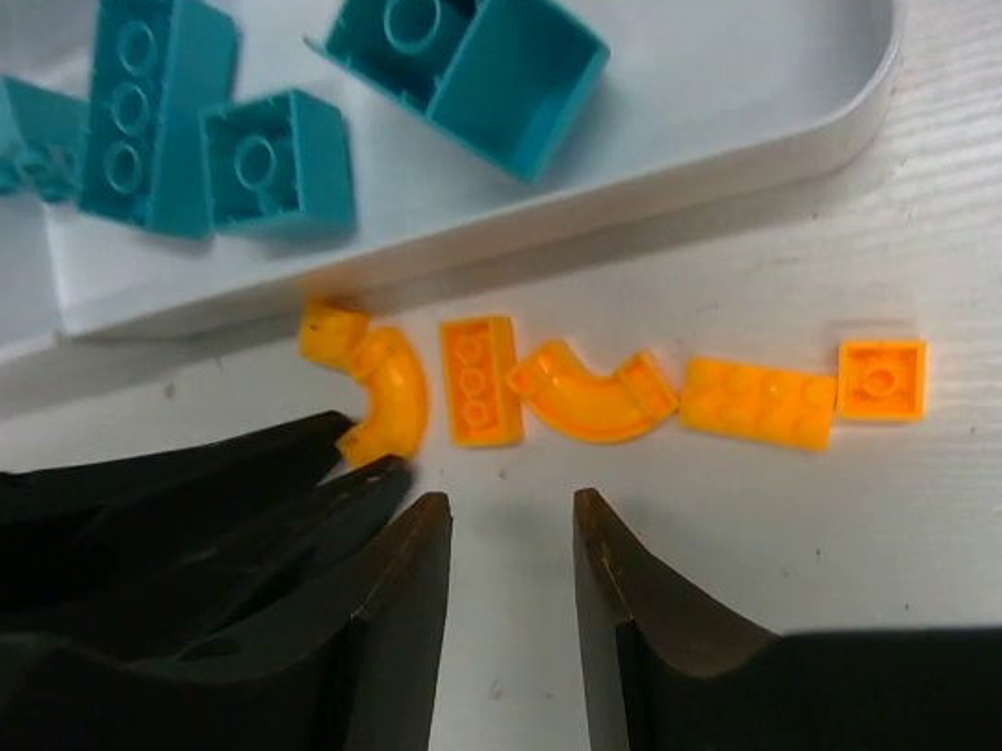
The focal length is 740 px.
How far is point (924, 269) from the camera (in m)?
0.152
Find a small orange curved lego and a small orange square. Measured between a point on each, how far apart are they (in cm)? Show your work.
Small orange curved lego: at (592, 407), depth ≈ 17.7 cm
Small orange square: at (880, 373), depth ≈ 14.9 cm
Gap across the image ≈ 5.7 cm
Depth gap = 17.7 - 14.9 = 2.8 cm
Straight-line distance = √(gap across the image² + depth gap²) = √(5.7² + 2.8²) = 6.4 cm
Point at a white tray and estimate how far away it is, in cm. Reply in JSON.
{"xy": [748, 80], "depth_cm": 15.9}
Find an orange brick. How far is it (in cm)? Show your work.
Position in the image: (765, 405)
Edge pixels: (684, 393), (833, 415)
Size in pixels = √((833 - 684)² + (415 - 393)²) = 151 px
Physical size ≈ 3.2 cm
Distance = focal length · physical size / size in pixels = 740 · 3.2 / 151 = 15.7 cm
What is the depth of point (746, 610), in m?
0.173
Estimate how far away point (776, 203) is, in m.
0.162
